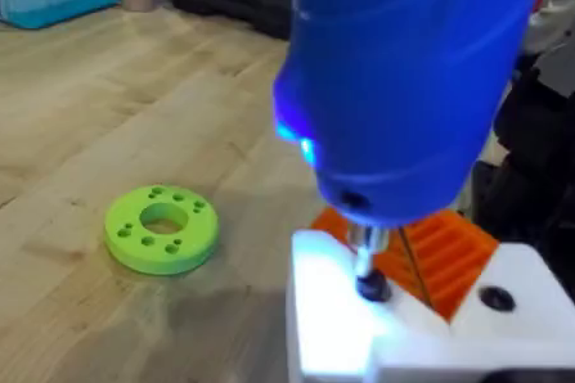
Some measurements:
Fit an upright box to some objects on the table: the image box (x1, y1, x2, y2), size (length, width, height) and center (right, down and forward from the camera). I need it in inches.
- green round disc: [104, 185, 219, 275], [3.3, 3.1, 0.8], [-3.9, 1.3, 14.7] in

